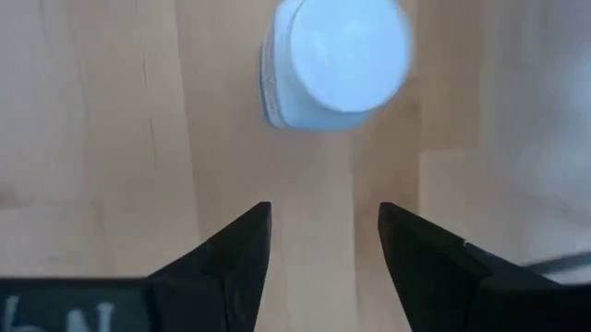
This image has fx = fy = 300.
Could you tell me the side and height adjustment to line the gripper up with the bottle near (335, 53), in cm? I'd say 0.2 cm to the right and 5.5 cm up.
